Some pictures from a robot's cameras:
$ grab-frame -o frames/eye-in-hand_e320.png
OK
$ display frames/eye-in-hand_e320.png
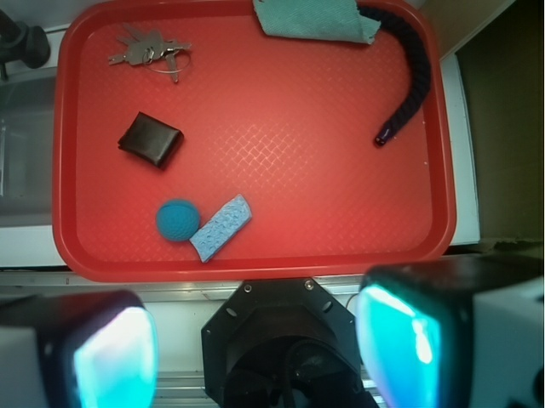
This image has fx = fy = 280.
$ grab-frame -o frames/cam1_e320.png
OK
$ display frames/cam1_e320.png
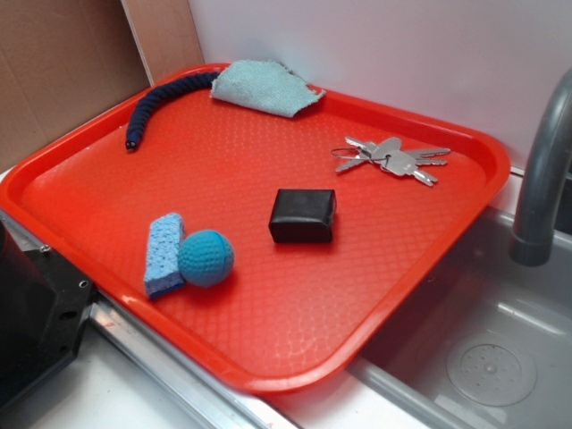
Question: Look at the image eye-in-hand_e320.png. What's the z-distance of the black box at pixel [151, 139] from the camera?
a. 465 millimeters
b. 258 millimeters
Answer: b.

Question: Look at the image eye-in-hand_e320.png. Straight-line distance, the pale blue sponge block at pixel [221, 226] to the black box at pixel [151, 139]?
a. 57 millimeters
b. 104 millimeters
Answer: b.

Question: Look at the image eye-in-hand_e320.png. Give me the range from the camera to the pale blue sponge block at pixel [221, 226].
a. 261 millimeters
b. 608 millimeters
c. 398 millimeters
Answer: a.

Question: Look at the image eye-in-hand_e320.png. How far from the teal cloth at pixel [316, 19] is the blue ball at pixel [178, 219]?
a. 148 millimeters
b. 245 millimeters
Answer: b.

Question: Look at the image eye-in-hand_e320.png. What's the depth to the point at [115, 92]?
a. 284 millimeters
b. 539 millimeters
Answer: a.

